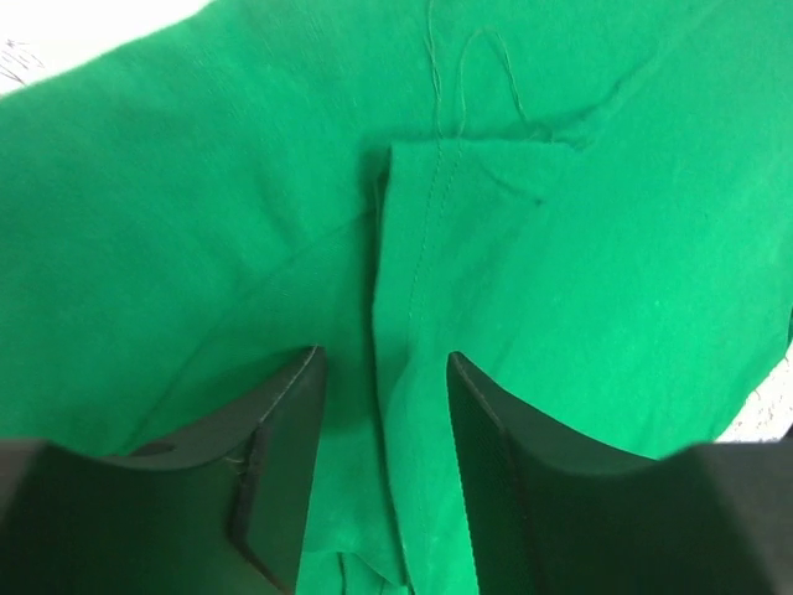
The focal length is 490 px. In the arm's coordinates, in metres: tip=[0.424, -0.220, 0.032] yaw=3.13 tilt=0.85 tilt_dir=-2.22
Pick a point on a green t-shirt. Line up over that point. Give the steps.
Green t-shirt: pixel (540, 189)
Where the gripper would land: (374, 356)
Offset right in the picture ≈ 0.076 m
Offset up in the picture ≈ 0.051 m
Picture right, in the arm's axes = (cos(yaw), sin(yaw)) = (cos(3.13), sin(3.13)) = (-1.000, 0.012)
Picture up, in the arm's axes = (-sin(yaw), cos(yaw)) = (-0.012, -1.000)
Move = offset right × picture right + offset up × picture up = 0.076 × (-1.000, 0.012) + 0.051 × (-0.012, -1.000) = (-0.077, -0.050) m
New position = tip + move = (0.424, -0.220) + (-0.077, -0.050) = (0.347, -0.270) m
Length of the move = √((-0.077)² + (-0.050)²) = 0.092 m
Lined up before the move (within 0.02 m)? 0.092 ≥ 0.02, so no
